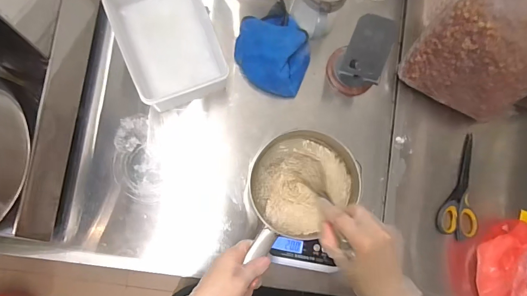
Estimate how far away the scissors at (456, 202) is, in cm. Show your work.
Edge pixels: (466, 135), (473, 237)
Physical span parallel to the image plane ≈ 19.1 cm
Span in the image = √((473 - 466)² + (237 - 135)²) = 102 px
Focal length ≈ 350 px
Depth = focal length × physical span / span in the image = 350 × 19.1 / 102 = 65.5 cm
